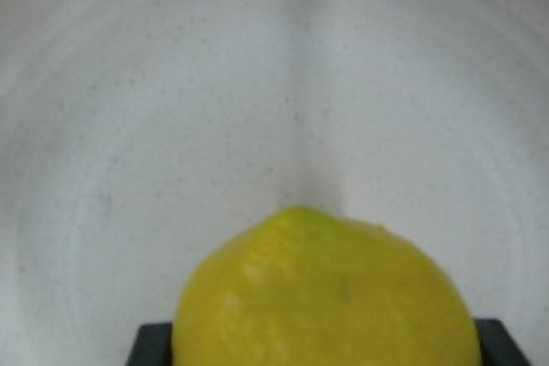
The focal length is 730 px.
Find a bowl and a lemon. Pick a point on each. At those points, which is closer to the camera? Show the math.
Bowl: at (238, 46), depth ≈ 17.6 cm
Lemon: at (329, 357), depth ≈ 11.9 cm
Compare the depths: 11.9 < 17.6
Closer to the camera: lemon
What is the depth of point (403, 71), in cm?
17.7
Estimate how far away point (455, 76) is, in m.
0.176
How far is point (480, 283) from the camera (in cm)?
18.7
